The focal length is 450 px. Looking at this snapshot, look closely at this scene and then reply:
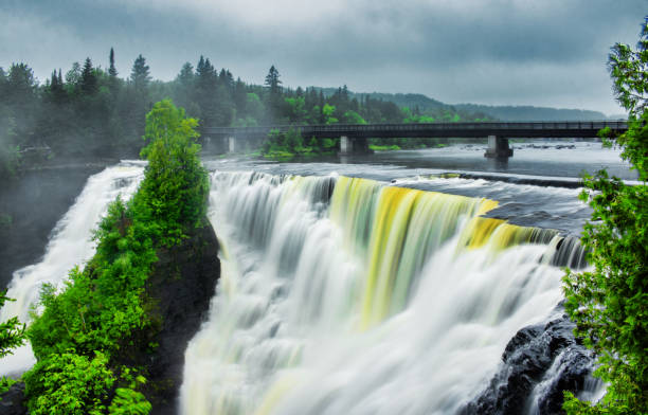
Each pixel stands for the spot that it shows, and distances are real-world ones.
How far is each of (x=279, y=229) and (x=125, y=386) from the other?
41.6ft

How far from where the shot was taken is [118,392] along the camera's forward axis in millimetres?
14953

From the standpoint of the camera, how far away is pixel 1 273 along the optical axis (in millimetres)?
32688

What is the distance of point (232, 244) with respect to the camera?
29.7 metres

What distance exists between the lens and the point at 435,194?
69.2 ft

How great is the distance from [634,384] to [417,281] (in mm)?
11609

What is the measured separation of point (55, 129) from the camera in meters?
70.1

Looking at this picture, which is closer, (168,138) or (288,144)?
(168,138)

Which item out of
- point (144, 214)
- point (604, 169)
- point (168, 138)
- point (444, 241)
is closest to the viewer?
point (604, 169)

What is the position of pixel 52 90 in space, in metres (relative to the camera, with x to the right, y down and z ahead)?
(-44.86, -19.33, 73.62)

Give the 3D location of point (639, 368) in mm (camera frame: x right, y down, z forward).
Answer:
(4539, 2326, 6422)

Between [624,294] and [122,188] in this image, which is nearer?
[624,294]

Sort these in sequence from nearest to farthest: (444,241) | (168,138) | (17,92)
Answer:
1. (444,241)
2. (168,138)
3. (17,92)

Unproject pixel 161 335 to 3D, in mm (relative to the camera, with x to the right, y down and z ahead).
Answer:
(-7840, 6154, 21500)

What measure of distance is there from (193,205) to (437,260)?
15814mm

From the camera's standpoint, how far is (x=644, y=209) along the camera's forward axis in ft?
20.6

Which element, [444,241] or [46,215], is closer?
[444,241]

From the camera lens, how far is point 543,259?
13836 millimetres

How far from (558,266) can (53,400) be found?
16607mm

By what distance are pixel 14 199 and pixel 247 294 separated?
3363cm

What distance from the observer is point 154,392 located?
18.8m

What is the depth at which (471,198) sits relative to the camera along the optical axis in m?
19.8

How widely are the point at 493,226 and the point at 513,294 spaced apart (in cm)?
370
